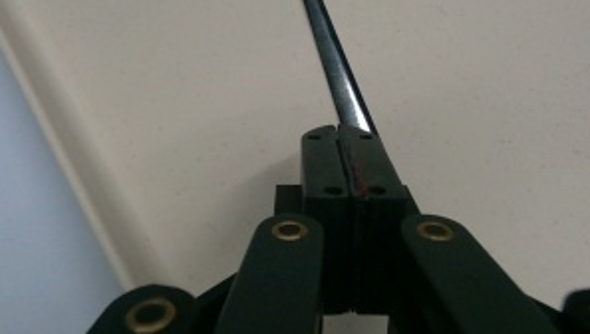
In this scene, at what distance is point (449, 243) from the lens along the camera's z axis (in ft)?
0.227

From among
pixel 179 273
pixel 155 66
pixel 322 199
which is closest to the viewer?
pixel 322 199

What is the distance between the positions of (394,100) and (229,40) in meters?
0.058

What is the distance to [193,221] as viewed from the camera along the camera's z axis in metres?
0.115

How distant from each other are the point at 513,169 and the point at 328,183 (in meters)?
0.070

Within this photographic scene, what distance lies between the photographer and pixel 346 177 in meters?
0.086

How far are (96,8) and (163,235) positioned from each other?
0.090 metres

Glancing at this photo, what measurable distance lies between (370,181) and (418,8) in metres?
0.095

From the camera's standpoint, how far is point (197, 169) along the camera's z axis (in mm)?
122

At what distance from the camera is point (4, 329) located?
0.104m

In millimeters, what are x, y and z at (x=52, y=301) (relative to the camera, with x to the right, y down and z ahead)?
(-59, 33, 107)

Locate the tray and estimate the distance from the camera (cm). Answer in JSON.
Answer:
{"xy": [517, 82], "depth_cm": 13.7}

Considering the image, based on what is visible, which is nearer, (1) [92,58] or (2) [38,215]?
(2) [38,215]

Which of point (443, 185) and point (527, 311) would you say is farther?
point (443, 185)

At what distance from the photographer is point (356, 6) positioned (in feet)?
0.493

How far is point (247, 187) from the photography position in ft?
0.392

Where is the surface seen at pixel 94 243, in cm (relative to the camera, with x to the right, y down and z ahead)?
(-5.2, 2.0, 11.3)

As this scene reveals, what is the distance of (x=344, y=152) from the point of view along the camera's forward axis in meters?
0.094
